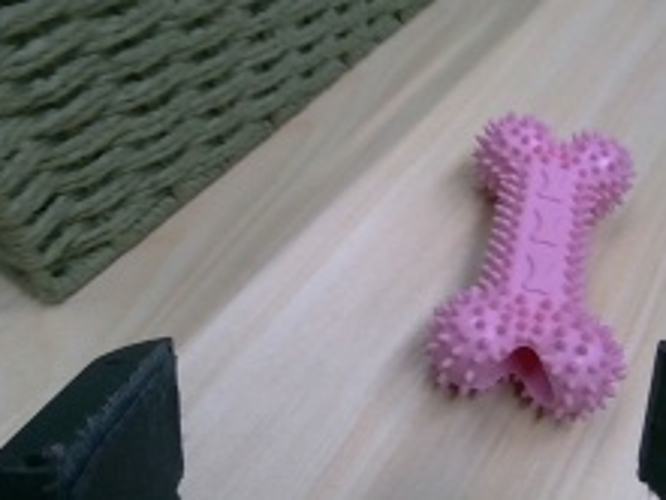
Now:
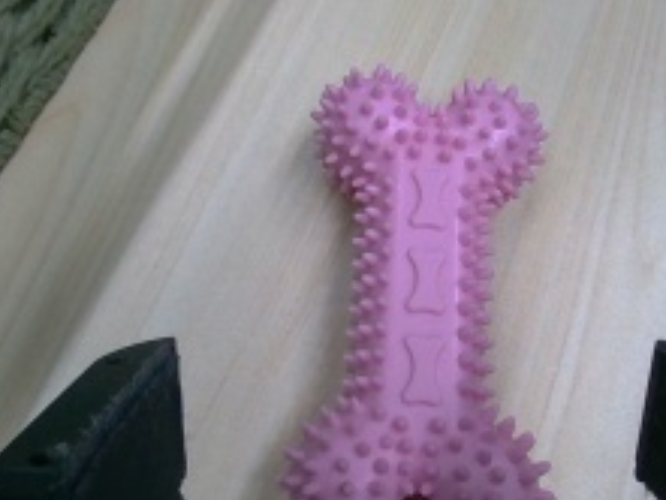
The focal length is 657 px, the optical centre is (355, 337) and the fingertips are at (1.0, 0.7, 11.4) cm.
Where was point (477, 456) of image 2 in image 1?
[573, 324]
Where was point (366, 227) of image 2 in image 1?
[506, 197]
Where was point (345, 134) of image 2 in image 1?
[499, 144]
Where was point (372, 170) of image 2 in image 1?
[515, 166]
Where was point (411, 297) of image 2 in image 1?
[535, 233]
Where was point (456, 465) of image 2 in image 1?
[557, 327]
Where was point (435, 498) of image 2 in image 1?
[539, 348]
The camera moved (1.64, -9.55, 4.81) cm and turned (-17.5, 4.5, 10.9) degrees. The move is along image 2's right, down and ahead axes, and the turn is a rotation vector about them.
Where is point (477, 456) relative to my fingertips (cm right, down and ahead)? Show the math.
In image 1: (573, 324)
Lens distortion: small
With the camera's turn undone = (573, 324) rotated by (17.5, -4.5, -10.9) degrees = (503, 80)
Parallax in y = 80 - 456 = -376 px
Pixels from centre = 80 - 337 = -257 px
Depth = (focal length * move down - pixels from centre * move ahead) / parallax = (657 * (-9.55) - (-257) * 4.81) / (-376) = (-6274.35 - (-1236.17)) / (-376) = -5038.18 / (-376) = 13.4 cm
Right of the camera = (x - centre x) * depth / focal length = (477 - 355) * 13.4 / 657 = 2.5 cm
Down from the camera = (y - centre y) * depth / focal length = (456 - 337) * 13.4 / 657 = 2.4 cm
Offset = (right, down, depth) - fingertips = (2.5, 2.4, 13.4) - (1.0, 0.7, 11.4) = (1.5, 1.7, 2.0) cm
Between the fingers? no
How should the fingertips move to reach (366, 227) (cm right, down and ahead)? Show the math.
In image 1: (506, 197)
Lens distortion: small
With the camera's turn undone = (506, 197) rotated by (17.5, -4.5, -10.9) degrees = (415, -56)
Parallax in y = -56 - 227 = -283 px
Pixels from centre = -56 - 337 = -393 px
Depth = (focal length * move down - pixels from centre * move ahead) / parallax = (657 * (-9.55) - (-393) * 4.81) / (-283) = (-6274.35 - (-1890.33)) / (-283) = -4384.02 / (-283) = 15.5 cm
Right of the camera = (x - centre x) * depth / focal length = (366 - 355) * 15.5 / 657 = 0.3 cm
Down from the camera = (y - centre y) * depth / focal length = (227 - 337) * 15.5 / 657 = -2.6 cm
Offset = (right, down, depth) - fingertips = (0.3, -2.6, 15.5) - (1.0, 0.7, 11.4) = (-0.7, -3.3, 4.1) cm
Between the fingers? no
